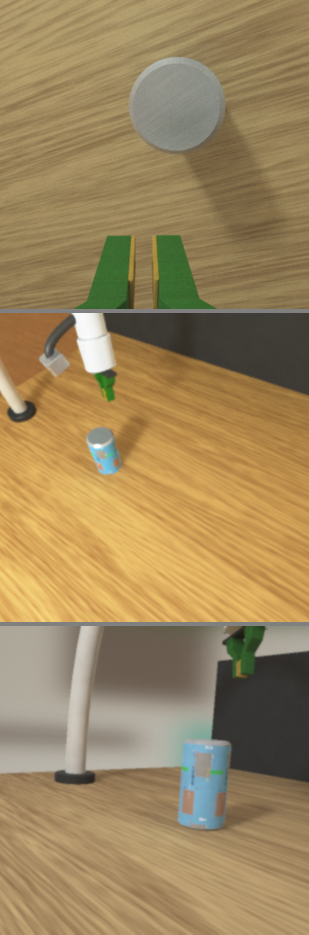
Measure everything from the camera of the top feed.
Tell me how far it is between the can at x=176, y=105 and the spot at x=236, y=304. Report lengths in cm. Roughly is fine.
33cm

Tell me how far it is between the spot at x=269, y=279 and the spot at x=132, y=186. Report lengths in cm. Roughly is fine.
22cm

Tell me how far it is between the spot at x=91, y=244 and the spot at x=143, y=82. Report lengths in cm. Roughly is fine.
28cm

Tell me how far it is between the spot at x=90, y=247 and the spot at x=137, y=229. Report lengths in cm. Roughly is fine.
8cm

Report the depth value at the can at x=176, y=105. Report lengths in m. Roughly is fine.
0.17m

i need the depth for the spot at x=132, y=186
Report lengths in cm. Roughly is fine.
33cm

